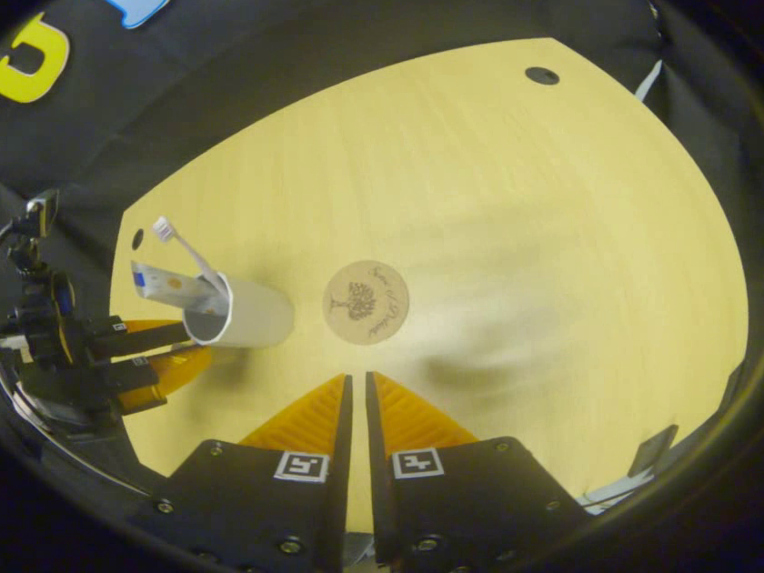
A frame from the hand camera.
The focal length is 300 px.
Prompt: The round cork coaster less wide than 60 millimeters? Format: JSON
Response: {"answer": false}

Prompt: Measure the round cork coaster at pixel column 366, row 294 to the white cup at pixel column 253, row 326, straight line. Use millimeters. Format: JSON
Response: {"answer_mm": 123}

